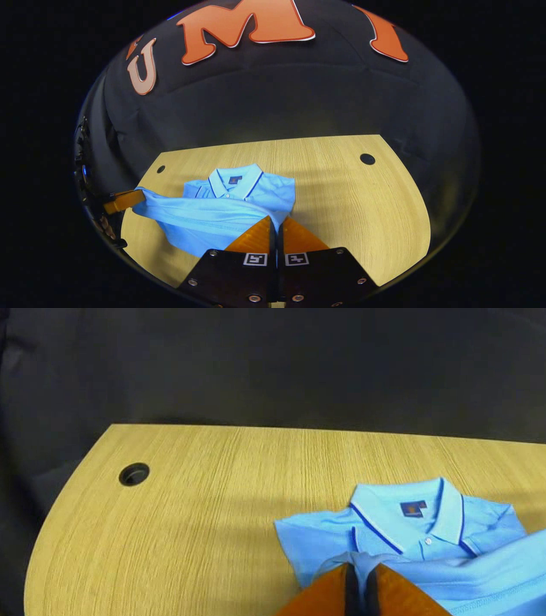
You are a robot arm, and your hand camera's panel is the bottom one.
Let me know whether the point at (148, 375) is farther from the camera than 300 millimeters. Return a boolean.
True
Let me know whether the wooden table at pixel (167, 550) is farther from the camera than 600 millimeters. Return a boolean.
False
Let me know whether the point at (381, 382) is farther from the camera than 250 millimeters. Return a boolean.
True
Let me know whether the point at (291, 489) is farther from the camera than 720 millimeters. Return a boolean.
False
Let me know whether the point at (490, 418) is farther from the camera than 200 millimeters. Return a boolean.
True
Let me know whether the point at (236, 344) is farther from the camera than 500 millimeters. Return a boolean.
False
